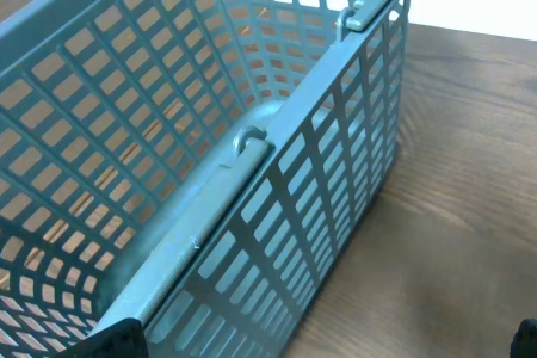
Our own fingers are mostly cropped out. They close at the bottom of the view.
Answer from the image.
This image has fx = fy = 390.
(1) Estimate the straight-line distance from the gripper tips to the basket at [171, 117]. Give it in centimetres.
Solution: 42.5 centimetres
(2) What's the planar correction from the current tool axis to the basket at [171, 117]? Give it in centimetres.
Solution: left by 18.3 centimetres, then down by 3.7 centimetres
